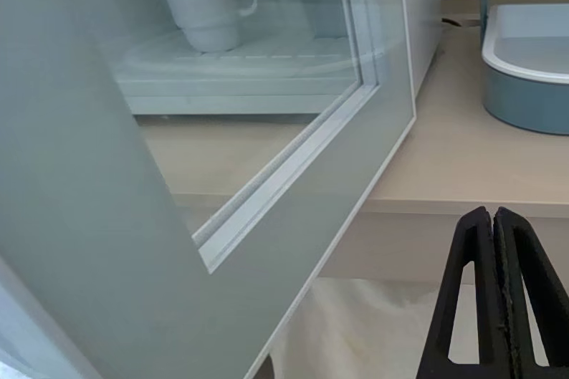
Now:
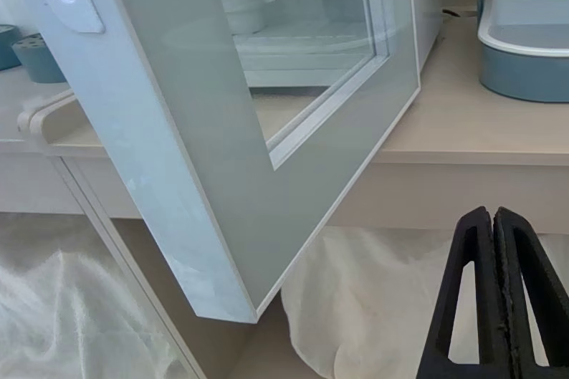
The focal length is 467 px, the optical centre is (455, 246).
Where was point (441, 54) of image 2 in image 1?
[440, 72]
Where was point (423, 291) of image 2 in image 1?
[420, 335]
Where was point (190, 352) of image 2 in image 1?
out of view
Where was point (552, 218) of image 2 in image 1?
out of view
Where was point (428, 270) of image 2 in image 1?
[425, 313]
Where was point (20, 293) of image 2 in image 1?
out of view
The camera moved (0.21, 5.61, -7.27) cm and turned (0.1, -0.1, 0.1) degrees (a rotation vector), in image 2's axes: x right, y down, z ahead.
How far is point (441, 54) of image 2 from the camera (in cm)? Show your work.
In image 1: (440, 72)
Lens distortion: small
With the camera's turn undone = (440, 72) rotated by (-0.1, 0.1, -0.1) degrees = (441, 73)
Shift in y = 73 − 54 = 19 px
Pixels from centre = 73 − 246 = -173 px
Depth = (focal length × move down − pixels from centre × move ahead) / shift = (467 × 5.61 − (-173) × (-7.27)) / 19 = (2619.87 − 1257.71) / 19 = 1362.16 / 19 = 71.7 cm
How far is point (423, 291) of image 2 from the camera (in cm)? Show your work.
In image 1: (420, 335)
Lens distortion: small
With the camera's turn undone = (420, 335) rotated by (-0.1, 0.1, -0.1) degrees = (421, 336)
Shift in y = 336 − 291 = 45 px
Pixels from centre = 336 − 246 = 90 px
Depth = (focal length × move down − pixels from centre × move ahead) / shift = (467 × 5.61 − 90 × (-7.27)) / 45 = (2619.87 − (-654.3)) / 45 = 3274.17 / 45 = 72.8 cm
